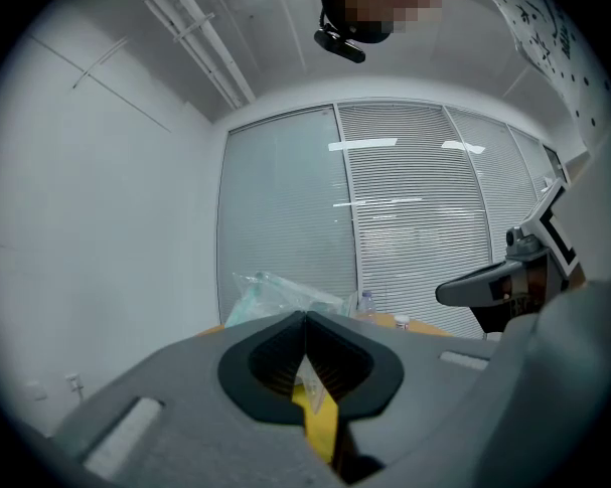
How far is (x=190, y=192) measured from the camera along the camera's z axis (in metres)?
1.123

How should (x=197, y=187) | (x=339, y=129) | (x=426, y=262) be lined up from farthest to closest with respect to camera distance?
1. (x=197, y=187)
2. (x=339, y=129)
3. (x=426, y=262)

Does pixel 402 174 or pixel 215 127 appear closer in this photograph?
pixel 402 174

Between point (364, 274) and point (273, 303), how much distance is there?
3.020 feet

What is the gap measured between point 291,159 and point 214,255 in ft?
3.231

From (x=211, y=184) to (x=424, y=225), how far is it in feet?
5.702

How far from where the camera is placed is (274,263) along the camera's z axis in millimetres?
1047

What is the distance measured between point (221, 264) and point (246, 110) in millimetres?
1615

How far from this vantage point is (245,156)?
1.184 m

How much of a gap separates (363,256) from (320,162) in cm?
74.7

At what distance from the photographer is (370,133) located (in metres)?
0.989

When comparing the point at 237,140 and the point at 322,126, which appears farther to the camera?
the point at 237,140

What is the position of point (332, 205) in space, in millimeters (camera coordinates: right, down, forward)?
(186, -261, 1005)

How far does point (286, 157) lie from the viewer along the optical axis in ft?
3.624

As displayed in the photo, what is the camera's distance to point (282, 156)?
1112 millimetres

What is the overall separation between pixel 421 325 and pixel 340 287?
0.511 metres

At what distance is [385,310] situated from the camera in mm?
883

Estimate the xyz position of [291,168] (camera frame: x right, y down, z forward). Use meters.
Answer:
(-0.108, -0.582, 1.087)

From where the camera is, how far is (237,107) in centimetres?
125.6

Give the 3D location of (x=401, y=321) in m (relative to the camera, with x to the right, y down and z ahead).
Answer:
(0.354, 0.291, 0.478)

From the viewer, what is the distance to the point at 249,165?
1.164 meters

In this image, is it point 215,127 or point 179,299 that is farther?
point 215,127

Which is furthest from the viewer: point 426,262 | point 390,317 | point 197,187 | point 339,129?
point 197,187
